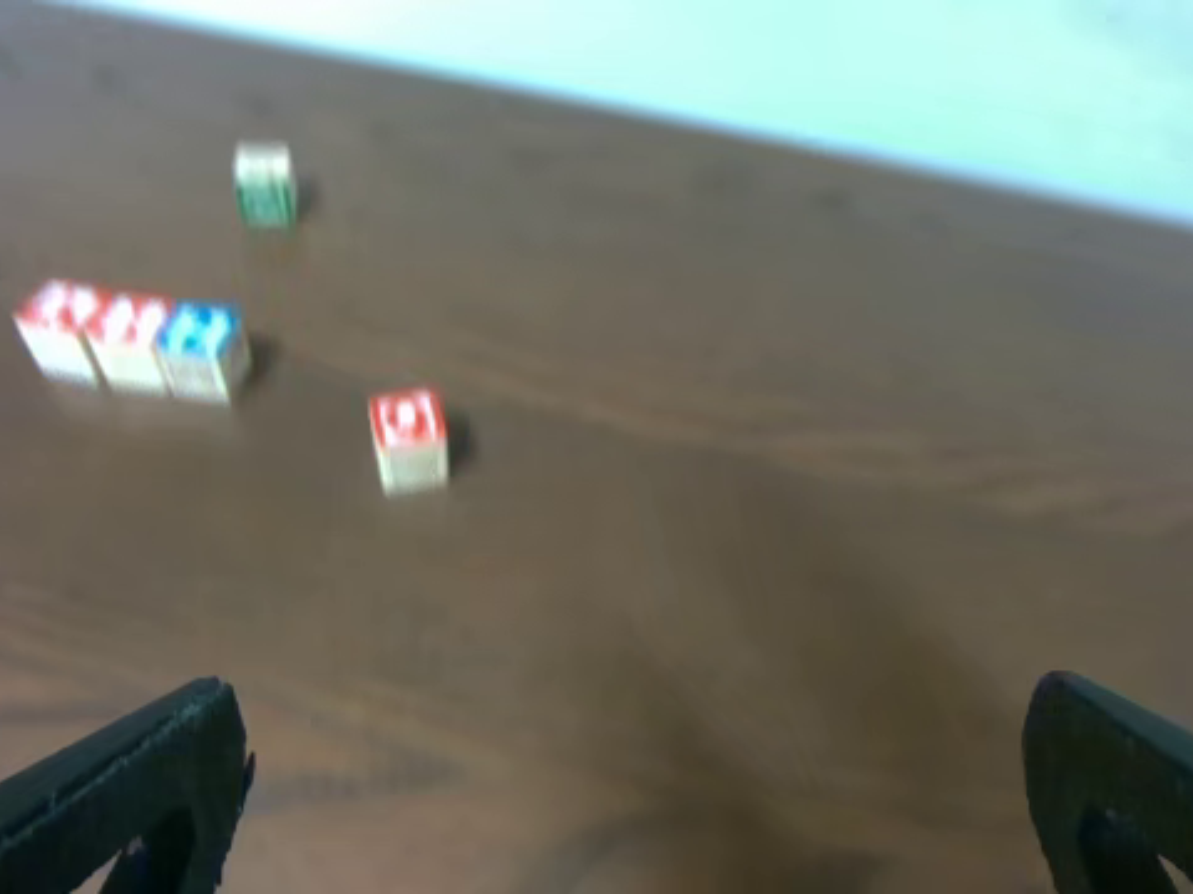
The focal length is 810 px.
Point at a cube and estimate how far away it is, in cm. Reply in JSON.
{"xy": [406, 410], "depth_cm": 35.7}
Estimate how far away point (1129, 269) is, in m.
0.576
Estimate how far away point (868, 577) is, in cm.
36.7
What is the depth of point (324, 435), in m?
0.380
